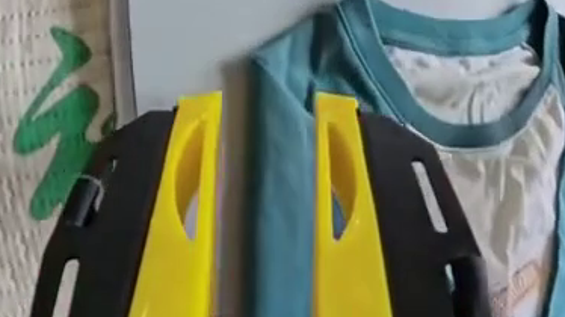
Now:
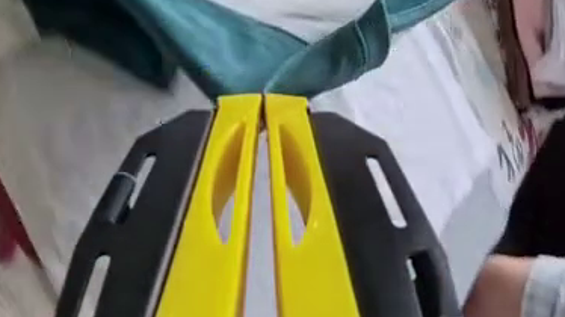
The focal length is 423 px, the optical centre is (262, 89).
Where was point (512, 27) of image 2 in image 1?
out of view
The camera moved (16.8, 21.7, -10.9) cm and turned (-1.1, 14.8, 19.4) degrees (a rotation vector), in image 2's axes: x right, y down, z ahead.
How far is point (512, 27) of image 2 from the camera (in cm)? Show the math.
In image 1: out of view, so can't triangulate
Depth ~ 70.3 cm
